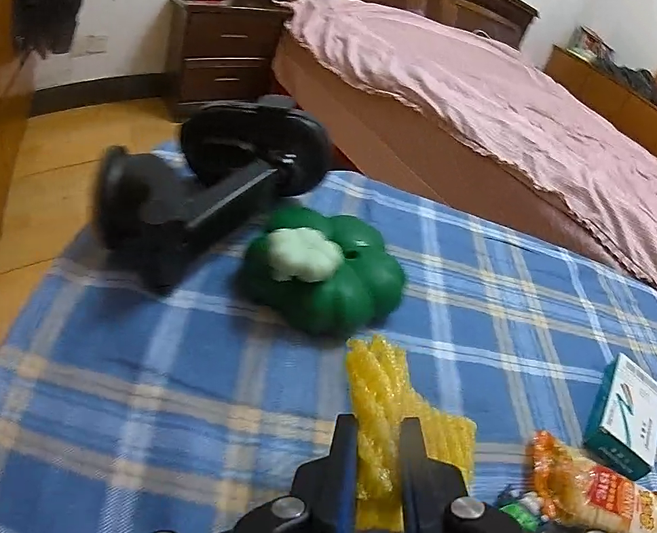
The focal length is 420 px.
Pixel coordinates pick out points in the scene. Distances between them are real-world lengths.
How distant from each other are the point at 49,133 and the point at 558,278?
1846 mm

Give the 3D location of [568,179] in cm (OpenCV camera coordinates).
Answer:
(51.8, -20.9, 79.9)

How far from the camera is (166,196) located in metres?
0.204

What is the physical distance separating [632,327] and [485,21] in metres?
2.652

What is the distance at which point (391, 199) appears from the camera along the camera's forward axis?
1.158 feet

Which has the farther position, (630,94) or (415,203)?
(630,94)

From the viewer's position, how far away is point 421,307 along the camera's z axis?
0.852ft

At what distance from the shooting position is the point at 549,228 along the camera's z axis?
779mm

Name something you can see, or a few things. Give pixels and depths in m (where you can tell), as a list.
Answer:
- yellow foam net sleeve (383, 402)
- pink cover (525, 144): 0.895 m
- blue plaid tablecloth (118, 416): 0.161 m
- green pumpkin-shaped toy (328, 273): 0.211 m

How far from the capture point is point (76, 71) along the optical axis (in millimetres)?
1487

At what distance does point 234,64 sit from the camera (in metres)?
1.562

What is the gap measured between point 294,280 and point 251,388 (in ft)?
0.191

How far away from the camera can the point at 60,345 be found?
0.179 metres

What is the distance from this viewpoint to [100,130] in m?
1.469

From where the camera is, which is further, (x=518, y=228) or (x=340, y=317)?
(x=518, y=228)

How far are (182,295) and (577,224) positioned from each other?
78.9 cm

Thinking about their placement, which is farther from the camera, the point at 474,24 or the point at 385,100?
the point at 474,24

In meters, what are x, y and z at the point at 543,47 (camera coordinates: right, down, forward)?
(1.676, -1.890, 2.773)
